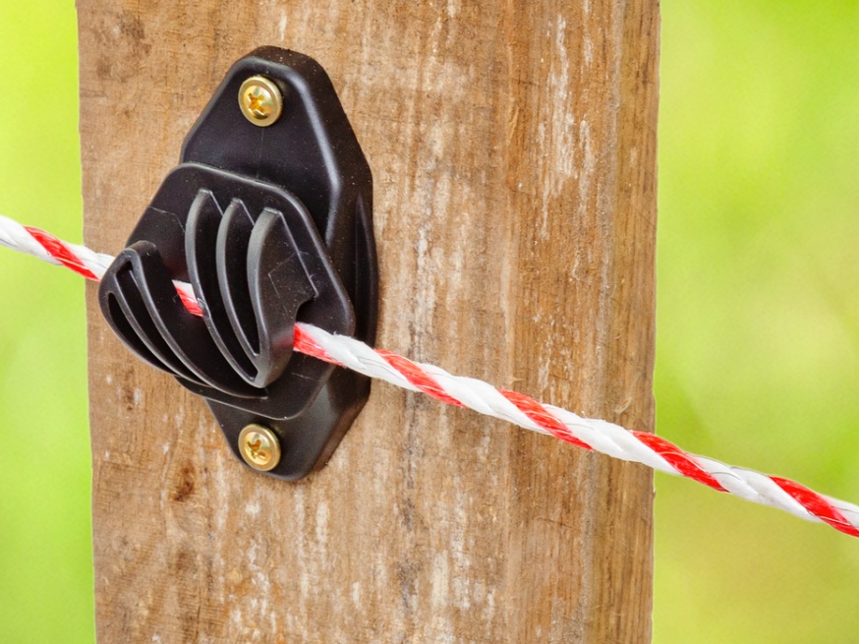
> Tell me the distance from the viewpoint to point (623, 358).
42.4 cm.
> Tell me the distance from the viewpoint to the black plastic insulator @ (257, 263).
40.4 cm.
> Tell me the distance from the viewpoint to point (604, 143).
40.9 cm.
> Tell me the distance from the viewpoint to point (188, 362).
41.6 cm.
> Tell me the distance from the viewpoint to point (156, 38).
42.8 cm.
> Estimate the true distance between point (604, 143) and the black plastic insulator @ (257, 263).
6.6 cm.
